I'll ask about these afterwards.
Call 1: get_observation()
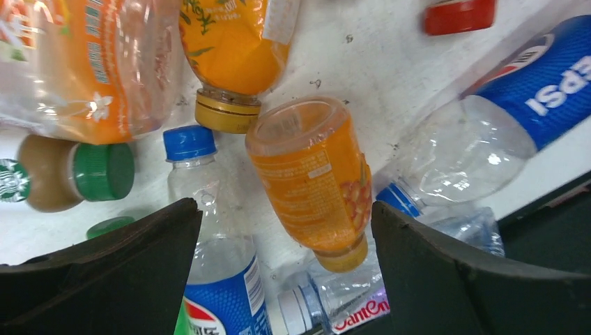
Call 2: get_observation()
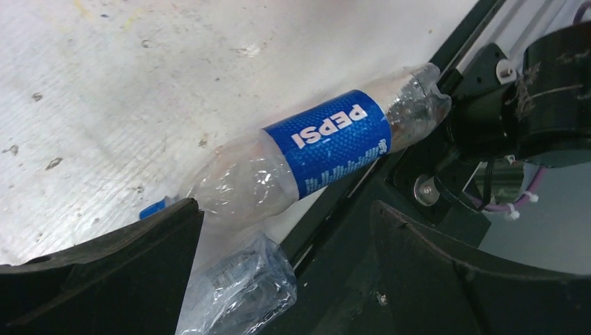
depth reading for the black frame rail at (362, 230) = 0.266 m
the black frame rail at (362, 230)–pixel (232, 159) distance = 0.139 m
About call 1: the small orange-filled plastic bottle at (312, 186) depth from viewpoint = 0.159 m
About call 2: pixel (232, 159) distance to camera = 0.187 m
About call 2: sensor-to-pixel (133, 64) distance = 0.214 m
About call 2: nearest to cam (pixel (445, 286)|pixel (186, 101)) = pixel (445, 286)
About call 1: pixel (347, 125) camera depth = 0.158 m
